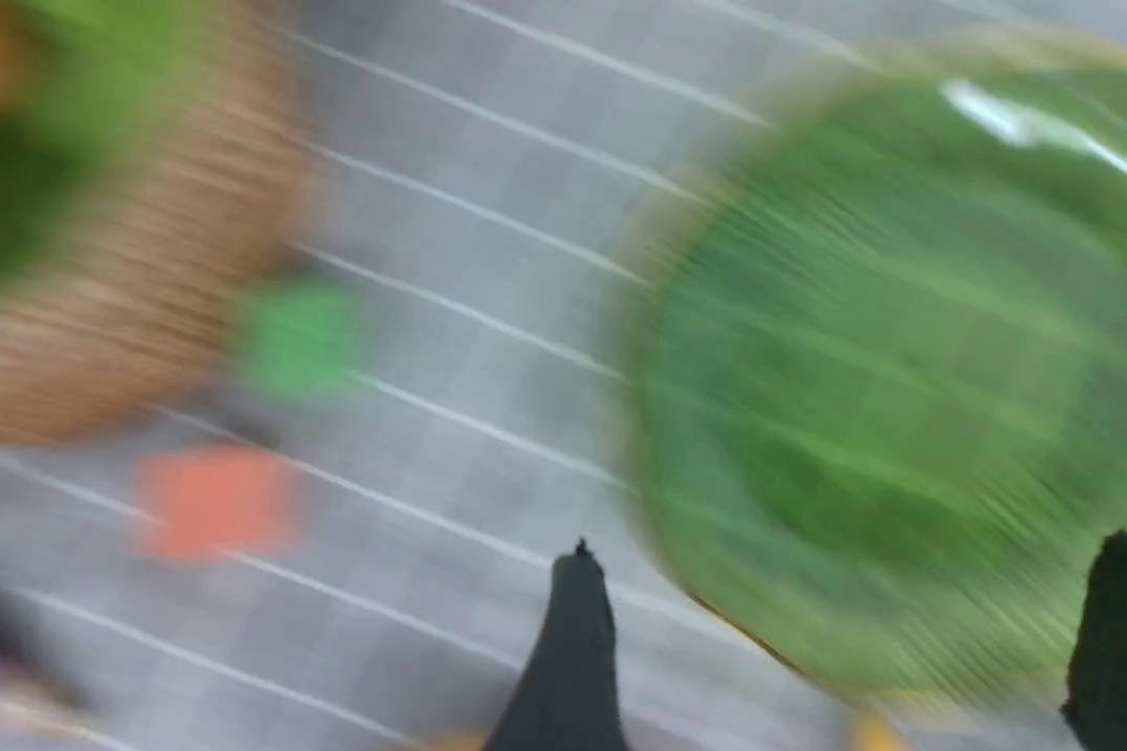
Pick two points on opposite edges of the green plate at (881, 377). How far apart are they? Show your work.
True size ≈ 21.0 cm
Opposite edges: (880, 87), (880, 692)
Size in the image = 692 - 87 = 605 px
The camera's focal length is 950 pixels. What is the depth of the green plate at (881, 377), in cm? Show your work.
Distance from the camera = focal length * true size / size in the image = 950 * 21.0 / 605 = 33.0 cm
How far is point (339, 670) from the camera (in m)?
0.353
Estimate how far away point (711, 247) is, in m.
0.343
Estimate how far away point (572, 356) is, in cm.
37.0
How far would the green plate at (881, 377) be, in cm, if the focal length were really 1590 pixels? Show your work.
Distance from the camera = focal length * true size / size in the image = 1590 * 21.0 / 605 = 55.2 cm
